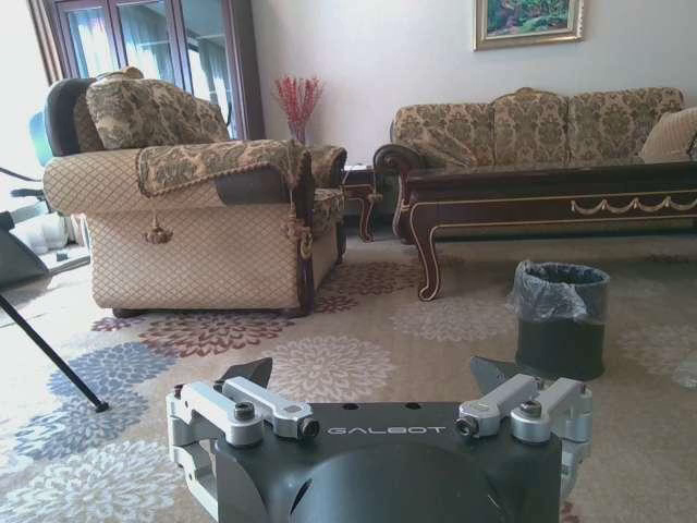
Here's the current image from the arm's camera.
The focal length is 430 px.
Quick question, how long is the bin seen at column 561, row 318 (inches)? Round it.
About 13 in
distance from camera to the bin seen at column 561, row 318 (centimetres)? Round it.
About 106 cm
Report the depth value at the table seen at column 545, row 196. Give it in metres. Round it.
About 1.61 m
